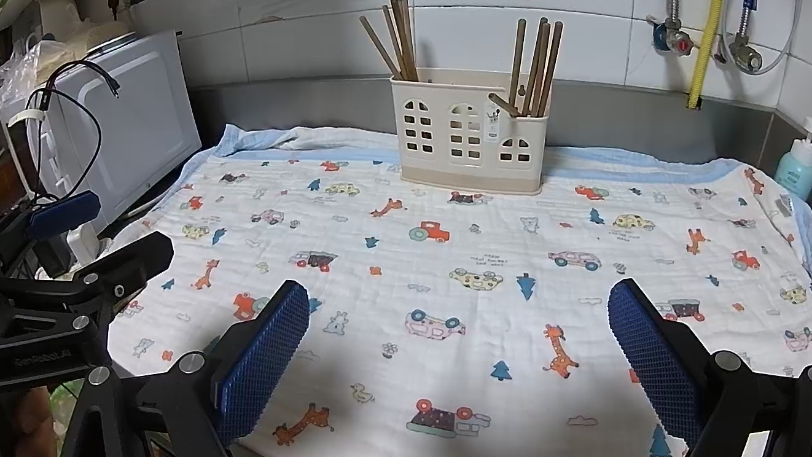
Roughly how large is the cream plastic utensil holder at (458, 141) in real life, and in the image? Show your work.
True span: about 18.8 cm
Opposite edges: (397, 127), (545, 134)
Span in pixels = sqrt((545 - 397)^2 + (134 - 127)^2) = 148 px
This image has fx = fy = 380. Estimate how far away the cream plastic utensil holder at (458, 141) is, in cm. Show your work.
Distance from the camera = focal length * true span / span in pixels = 380 * 18.8 / 148 = 48.3 cm
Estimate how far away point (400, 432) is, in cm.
22.5
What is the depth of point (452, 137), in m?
0.47
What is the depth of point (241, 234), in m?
0.41
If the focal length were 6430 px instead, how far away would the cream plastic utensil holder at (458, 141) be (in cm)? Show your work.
Distance from the camera = focal length * true span / span in pixels = 6430 * 18.8 / 148 = 816.8 cm
